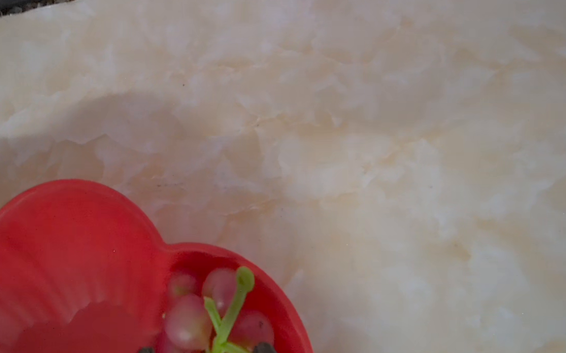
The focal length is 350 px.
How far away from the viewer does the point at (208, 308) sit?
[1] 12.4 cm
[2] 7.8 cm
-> 1
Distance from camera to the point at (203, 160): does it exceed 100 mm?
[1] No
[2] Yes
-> 2
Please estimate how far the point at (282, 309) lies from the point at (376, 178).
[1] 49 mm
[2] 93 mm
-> 2
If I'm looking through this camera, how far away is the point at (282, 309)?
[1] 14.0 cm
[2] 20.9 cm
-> 1
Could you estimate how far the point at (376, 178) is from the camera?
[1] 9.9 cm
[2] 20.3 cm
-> 2
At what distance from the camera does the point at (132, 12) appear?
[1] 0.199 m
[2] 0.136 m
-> 1
